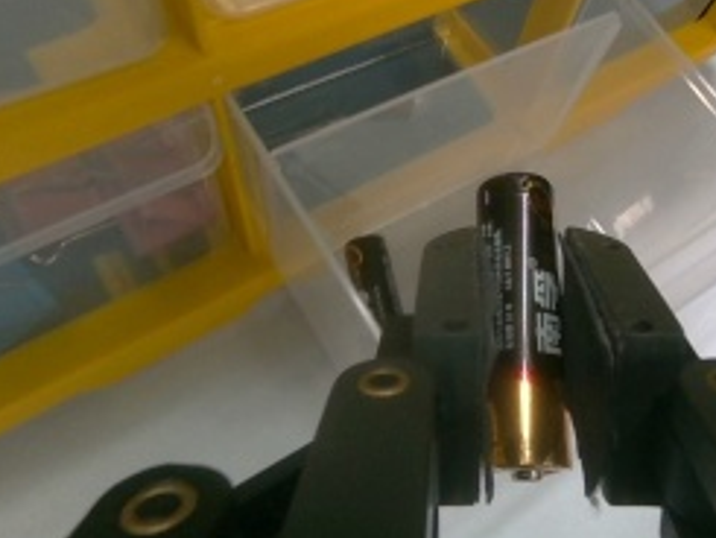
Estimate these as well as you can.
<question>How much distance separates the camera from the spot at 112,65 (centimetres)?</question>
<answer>13.1 centimetres</answer>
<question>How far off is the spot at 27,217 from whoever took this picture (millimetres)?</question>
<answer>141 millimetres</answer>
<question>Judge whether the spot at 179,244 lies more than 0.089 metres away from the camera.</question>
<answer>yes</answer>
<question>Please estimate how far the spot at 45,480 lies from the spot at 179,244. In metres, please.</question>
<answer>0.083 metres</answer>
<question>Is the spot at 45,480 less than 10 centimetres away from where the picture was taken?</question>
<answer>no</answer>
